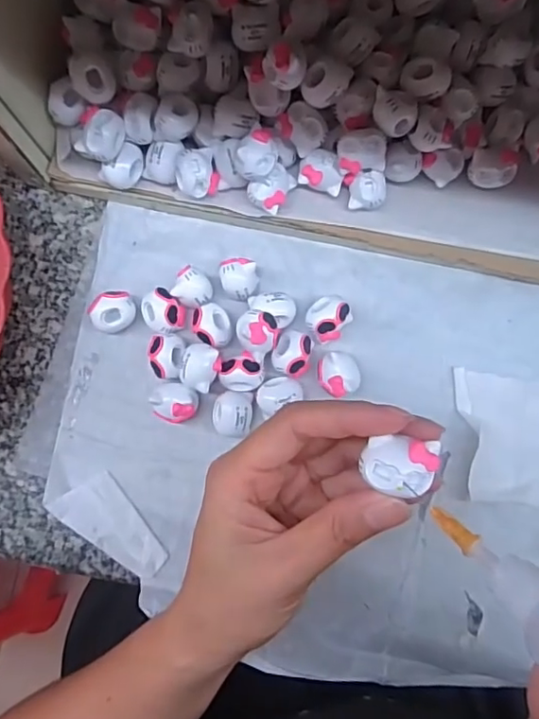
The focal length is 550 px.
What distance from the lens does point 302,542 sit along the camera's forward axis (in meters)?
0.193

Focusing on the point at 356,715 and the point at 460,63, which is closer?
the point at 356,715

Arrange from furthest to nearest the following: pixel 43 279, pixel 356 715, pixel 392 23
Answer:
1. pixel 43 279
2. pixel 392 23
3. pixel 356 715

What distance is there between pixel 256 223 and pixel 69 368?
13.8 centimetres

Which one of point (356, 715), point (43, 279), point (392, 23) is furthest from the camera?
point (43, 279)

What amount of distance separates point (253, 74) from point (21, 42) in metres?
0.113

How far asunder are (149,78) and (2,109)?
7.6 centimetres

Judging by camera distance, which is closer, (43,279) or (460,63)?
(460,63)

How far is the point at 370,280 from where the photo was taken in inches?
12.69

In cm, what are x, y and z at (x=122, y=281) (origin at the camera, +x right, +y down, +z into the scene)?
(-8.7, -4.6, 32.4)

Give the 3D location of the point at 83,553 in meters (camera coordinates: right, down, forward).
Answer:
(-0.104, 0.109, 0.307)

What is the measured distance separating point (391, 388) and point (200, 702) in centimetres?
18.4

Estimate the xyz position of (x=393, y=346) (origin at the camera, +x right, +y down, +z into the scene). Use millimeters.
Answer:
(72, -7, 317)

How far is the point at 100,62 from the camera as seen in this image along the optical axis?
0.276 metres

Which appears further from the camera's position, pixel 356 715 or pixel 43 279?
pixel 43 279

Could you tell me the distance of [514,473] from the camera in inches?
11.90

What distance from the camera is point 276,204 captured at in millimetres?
304

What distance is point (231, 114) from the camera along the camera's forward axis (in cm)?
29.1

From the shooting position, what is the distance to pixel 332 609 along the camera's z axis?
0.298 metres

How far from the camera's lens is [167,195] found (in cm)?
31.6

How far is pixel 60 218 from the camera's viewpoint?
1.103 feet

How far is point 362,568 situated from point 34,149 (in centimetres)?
29.3
